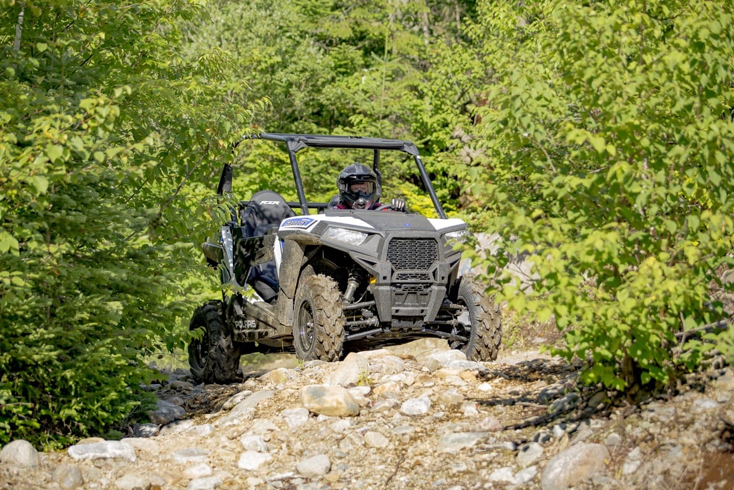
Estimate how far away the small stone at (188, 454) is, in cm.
1232.0
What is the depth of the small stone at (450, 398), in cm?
1320.3
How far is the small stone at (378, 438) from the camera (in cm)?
1209.4
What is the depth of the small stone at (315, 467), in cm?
1154.7
